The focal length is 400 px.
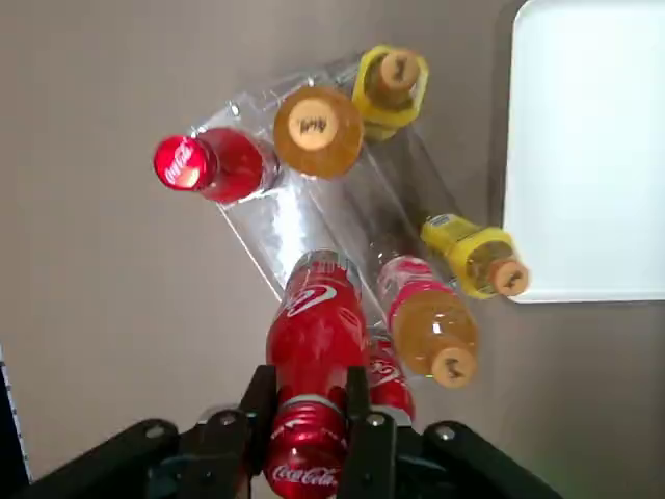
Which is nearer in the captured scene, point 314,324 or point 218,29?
point 314,324

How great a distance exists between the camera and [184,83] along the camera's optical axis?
0.51 metres

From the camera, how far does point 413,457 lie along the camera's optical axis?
10.0cm

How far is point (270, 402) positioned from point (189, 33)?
0.52 metres

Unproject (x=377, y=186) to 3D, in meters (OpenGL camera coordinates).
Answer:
(0.055, 0.086, -0.508)

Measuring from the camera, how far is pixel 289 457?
0.397 feet

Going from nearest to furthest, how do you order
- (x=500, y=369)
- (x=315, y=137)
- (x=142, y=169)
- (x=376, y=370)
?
1. (x=315, y=137)
2. (x=376, y=370)
3. (x=142, y=169)
4. (x=500, y=369)

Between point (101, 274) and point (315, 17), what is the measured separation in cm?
44.6

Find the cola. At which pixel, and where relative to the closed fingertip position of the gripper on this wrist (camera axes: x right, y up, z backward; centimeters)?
[311, 343], offset (-0.1, 1.6, -0.4)

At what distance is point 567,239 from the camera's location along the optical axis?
1.769ft

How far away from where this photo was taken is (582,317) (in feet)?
1.84

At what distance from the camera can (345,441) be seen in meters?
0.13

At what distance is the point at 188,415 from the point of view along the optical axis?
601 millimetres

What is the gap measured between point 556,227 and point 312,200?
347mm

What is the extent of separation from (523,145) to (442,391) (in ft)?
1.18

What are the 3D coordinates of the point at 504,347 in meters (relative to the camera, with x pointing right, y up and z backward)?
(0.243, -0.132, -0.573)

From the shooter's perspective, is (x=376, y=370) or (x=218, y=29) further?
(x=218, y=29)

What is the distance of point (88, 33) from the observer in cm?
50.0
